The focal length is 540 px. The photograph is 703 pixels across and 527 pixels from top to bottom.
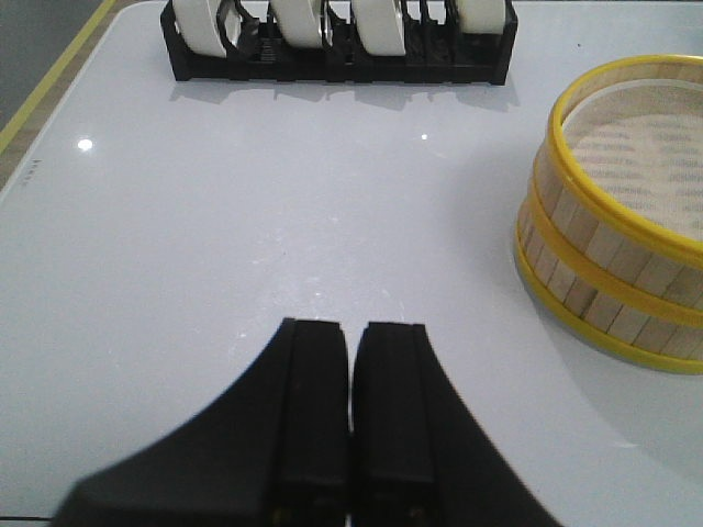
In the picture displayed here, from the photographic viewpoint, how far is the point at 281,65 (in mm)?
647

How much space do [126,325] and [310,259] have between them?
0.155 m

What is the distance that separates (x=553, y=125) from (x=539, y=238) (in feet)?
0.291

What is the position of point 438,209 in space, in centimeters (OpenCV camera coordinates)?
(8.2, -2.8, 51.2)

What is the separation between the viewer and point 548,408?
37.5 centimetres

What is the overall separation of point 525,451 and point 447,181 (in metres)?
0.269

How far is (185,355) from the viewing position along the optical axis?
405 mm

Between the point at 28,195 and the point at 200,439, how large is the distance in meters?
0.540

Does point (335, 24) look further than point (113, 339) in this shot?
Yes

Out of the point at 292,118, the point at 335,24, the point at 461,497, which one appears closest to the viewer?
the point at 461,497

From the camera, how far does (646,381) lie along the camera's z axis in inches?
15.32

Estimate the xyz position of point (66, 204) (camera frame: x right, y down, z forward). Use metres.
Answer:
(-0.272, -0.033, 0.515)

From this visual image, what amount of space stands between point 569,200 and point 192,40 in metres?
0.471

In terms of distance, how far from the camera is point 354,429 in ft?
0.299

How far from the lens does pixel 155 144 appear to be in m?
0.578

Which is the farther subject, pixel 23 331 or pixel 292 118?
pixel 292 118

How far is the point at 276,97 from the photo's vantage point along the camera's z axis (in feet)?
2.097

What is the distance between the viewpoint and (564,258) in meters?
0.391

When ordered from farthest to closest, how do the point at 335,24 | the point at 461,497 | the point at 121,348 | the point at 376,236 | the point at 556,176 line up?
the point at 335,24, the point at 376,236, the point at 121,348, the point at 556,176, the point at 461,497

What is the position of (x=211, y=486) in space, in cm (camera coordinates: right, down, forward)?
(-1.7, 3.0, 6.6)

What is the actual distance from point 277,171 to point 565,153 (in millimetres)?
289

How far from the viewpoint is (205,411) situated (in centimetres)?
8.1

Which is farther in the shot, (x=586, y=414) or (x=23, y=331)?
(x=23, y=331)
